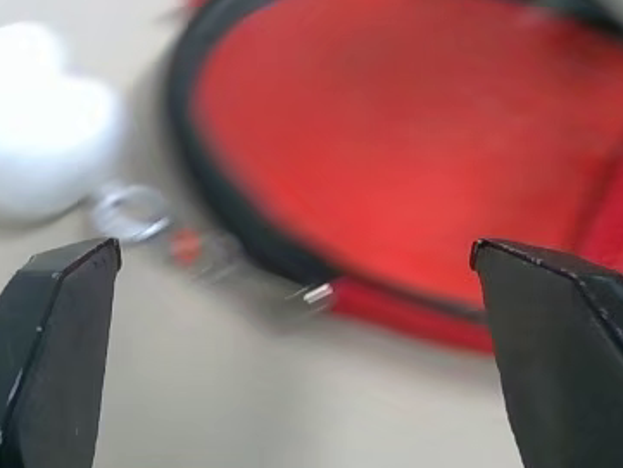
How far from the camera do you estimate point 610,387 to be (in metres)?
0.07

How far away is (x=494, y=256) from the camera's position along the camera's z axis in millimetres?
105

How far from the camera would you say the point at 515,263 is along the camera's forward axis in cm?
9.7

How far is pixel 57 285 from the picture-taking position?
7.4cm

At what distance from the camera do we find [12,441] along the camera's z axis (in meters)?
0.06

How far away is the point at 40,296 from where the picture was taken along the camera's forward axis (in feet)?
0.24

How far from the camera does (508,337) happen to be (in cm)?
9.8

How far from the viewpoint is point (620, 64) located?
26.6 centimetres
